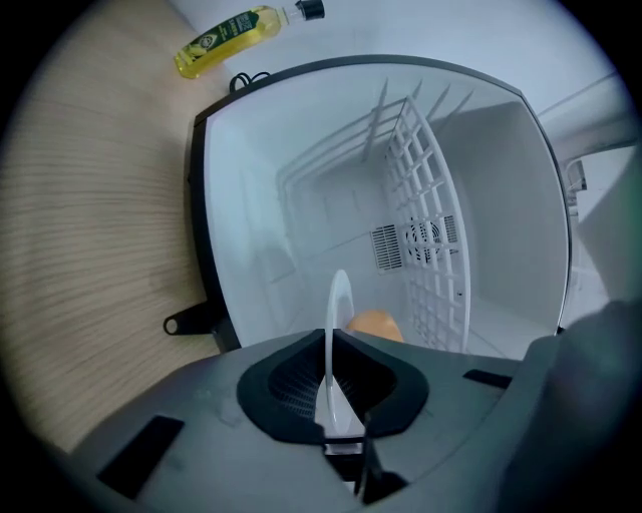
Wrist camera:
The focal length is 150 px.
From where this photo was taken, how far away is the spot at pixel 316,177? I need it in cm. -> 27.4 centimeters
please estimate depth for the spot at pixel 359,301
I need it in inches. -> 11.7 inches
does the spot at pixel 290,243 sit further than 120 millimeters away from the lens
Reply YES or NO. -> YES
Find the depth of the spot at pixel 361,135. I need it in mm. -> 174 millimeters
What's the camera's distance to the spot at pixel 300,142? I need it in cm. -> 17.0 centimeters
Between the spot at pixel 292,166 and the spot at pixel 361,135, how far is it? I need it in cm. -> 11.6 centimeters
